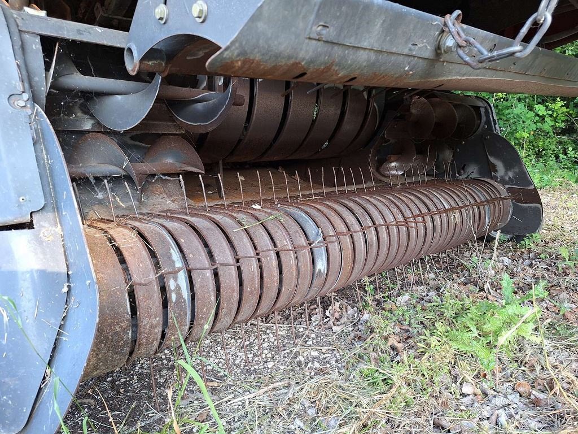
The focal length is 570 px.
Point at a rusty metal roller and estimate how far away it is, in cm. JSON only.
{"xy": [266, 257], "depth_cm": 193.0}
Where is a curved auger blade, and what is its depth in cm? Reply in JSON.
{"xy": [124, 107], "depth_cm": 188.7}
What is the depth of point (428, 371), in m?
2.01
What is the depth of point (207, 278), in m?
1.76
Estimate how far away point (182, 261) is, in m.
1.71
